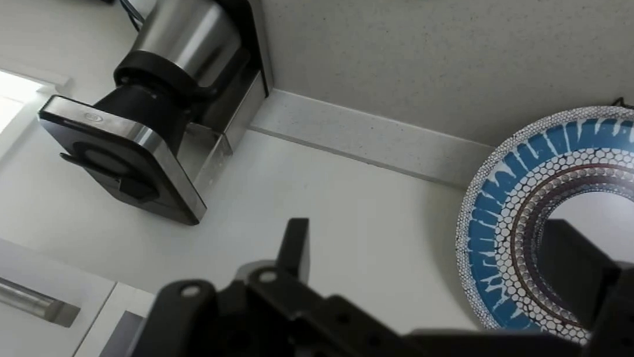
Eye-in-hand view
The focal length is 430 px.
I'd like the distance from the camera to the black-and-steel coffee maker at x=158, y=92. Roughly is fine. 649 mm
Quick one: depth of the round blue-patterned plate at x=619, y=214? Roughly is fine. 640 mm
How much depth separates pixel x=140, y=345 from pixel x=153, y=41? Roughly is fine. 568 mm
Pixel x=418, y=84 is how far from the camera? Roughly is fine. 750 mm
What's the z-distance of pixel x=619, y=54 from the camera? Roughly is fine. 564 mm
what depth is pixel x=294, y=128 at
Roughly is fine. 869 mm
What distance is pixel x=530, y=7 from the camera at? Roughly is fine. 559 mm
